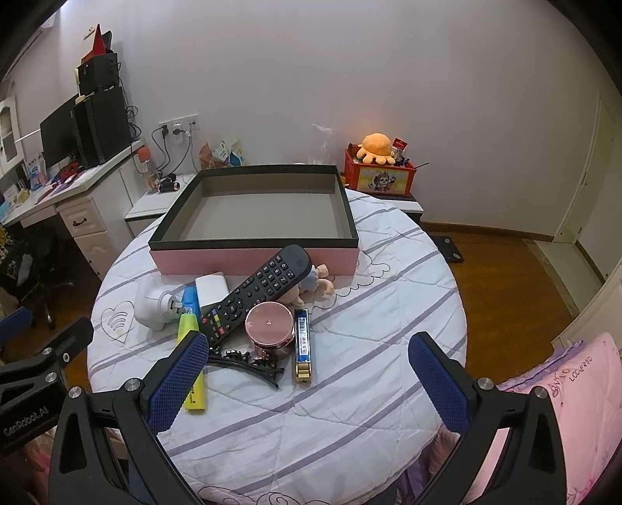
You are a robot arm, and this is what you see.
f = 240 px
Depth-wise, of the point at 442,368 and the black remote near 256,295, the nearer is the point at 442,368.
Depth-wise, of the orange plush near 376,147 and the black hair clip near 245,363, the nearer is the black hair clip.
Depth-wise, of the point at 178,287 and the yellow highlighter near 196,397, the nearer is the yellow highlighter near 196,397.
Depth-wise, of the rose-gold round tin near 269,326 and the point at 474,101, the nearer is the rose-gold round tin near 269,326.
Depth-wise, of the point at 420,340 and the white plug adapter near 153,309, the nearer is the point at 420,340.
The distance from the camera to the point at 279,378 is 22 cm.
